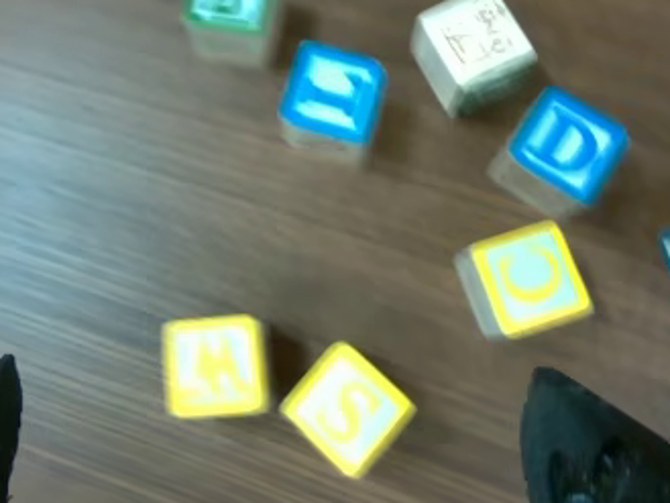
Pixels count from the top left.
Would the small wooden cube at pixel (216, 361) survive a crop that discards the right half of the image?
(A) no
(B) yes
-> (B)
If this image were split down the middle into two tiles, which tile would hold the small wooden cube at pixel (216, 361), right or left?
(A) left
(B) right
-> (A)
